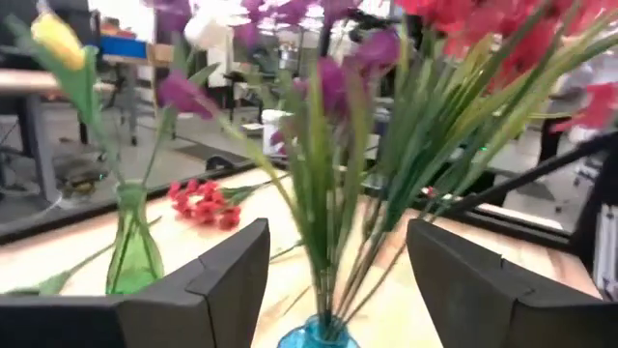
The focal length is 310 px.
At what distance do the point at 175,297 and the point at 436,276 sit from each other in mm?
66

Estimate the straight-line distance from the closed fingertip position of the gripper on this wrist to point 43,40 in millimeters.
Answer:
319

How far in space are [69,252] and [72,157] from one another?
3045 mm

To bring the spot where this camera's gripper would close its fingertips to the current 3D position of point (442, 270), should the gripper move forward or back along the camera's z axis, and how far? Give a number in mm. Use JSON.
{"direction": "back", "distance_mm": 27}

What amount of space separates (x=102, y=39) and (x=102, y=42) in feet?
0.19

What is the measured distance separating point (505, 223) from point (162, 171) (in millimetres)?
2964

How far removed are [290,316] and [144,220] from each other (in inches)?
7.53

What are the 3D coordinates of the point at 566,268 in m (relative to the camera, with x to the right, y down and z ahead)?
(0.431, 0.154, 0.523)

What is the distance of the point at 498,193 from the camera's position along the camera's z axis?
615mm

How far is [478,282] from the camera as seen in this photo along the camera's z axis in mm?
68

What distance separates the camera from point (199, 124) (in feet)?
16.16

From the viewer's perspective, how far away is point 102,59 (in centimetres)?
295.1

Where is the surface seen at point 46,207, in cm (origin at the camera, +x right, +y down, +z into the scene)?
(-178.5, 20.5, 208.2)

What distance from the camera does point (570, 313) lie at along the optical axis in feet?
0.15

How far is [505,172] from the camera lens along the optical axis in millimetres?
879

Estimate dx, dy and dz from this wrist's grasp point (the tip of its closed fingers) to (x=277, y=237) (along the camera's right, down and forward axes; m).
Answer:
(-0.066, 0.079, 0.399)

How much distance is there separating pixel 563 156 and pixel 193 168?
10.105ft

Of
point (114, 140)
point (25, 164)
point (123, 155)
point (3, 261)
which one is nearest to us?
point (3, 261)

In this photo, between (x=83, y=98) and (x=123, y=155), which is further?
(x=123, y=155)

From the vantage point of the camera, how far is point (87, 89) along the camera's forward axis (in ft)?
0.97

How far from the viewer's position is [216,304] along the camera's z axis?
6.1cm

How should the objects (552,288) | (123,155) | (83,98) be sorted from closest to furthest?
1. (552,288)
2. (83,98)
3. (123,155)

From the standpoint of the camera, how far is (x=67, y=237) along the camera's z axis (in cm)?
43.4

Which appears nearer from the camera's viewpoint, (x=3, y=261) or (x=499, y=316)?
(x=499, y=316)

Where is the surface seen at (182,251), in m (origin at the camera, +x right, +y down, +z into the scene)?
(-0.183, 0.105, 0.438)

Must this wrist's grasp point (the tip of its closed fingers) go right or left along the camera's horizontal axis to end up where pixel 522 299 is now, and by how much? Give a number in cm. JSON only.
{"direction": "right", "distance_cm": 2.9}
